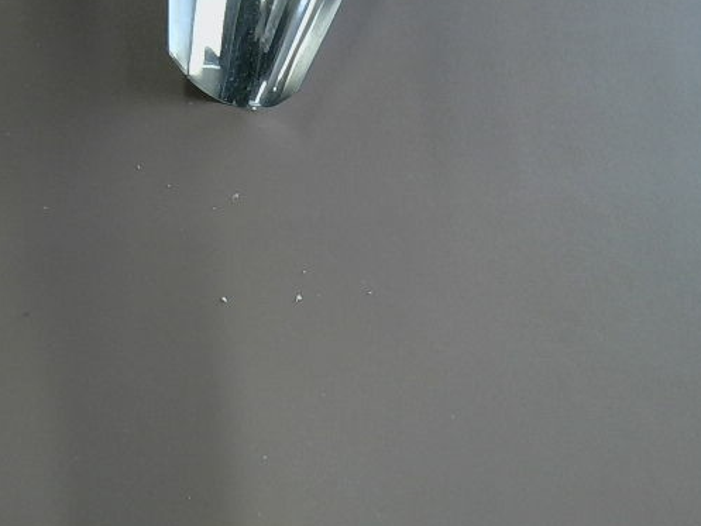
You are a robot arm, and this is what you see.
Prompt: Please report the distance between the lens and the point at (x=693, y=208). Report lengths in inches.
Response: 13.8 inches

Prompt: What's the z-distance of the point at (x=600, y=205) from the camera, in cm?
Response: 34.8 centimetres

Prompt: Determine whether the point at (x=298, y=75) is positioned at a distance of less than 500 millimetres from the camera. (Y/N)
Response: Y

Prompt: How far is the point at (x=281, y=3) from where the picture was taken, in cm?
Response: 32.0 centimetres

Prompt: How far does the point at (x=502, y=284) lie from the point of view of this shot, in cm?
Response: 34.9 centimetres

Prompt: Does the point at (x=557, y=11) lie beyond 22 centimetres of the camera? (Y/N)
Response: Y

